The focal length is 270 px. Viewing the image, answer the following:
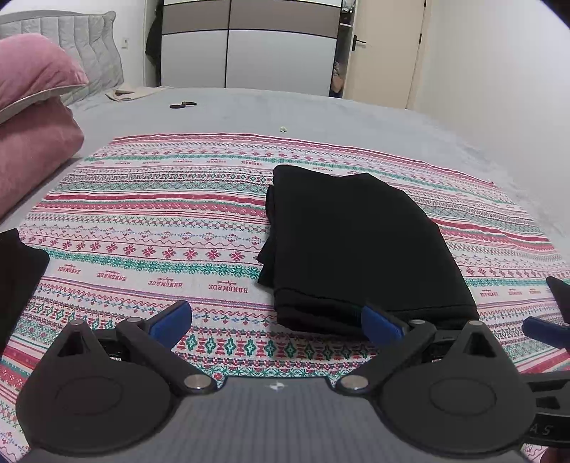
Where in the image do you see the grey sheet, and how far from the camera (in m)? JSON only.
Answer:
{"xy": [285, 114], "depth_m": 0.823}

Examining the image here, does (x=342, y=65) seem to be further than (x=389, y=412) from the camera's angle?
Yes

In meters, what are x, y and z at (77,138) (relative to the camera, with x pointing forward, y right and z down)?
(0.465, -0.491, -0.251)

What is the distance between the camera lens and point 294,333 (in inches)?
8.87

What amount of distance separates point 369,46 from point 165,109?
1.971 metres

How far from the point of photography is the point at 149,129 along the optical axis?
64.3cm

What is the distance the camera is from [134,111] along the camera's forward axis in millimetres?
837

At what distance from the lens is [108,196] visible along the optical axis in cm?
37.0

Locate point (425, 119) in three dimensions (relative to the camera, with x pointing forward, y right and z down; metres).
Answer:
(1.175, 0.794, -0.670)

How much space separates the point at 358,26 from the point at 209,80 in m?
1.382

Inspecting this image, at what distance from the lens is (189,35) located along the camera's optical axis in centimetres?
153.1

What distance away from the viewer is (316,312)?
21.7 centimetres

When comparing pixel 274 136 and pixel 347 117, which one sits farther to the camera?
pixel 347 117

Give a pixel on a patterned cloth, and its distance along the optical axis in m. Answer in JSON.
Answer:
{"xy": [160, 228], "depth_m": 0.315}

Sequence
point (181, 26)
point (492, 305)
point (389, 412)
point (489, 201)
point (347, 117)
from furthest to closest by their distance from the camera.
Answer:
1. point (181, 26)
2. point (347, 117)
3. point (489, 201)
4. point (492, 305)
5. point (389, 412)

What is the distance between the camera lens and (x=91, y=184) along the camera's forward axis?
0.397 m

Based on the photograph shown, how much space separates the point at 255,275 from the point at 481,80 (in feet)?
6.611

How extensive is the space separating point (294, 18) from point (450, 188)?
1798 mm

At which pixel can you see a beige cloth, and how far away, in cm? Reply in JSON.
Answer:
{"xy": [125, 93], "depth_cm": 116.2}

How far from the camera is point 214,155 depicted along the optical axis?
1.633 ft
